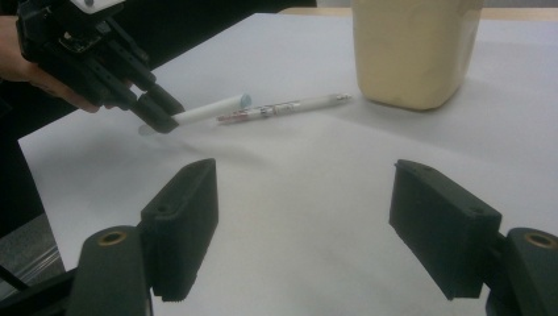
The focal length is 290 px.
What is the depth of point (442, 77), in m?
0.227
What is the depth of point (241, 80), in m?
0.396
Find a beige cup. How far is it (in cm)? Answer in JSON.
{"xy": [415, 34], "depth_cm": 21.0}
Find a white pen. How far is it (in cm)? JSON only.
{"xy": [307, 104], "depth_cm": 30.0}
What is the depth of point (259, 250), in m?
0.193
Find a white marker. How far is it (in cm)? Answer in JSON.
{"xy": [234, 103], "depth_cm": 24.6}
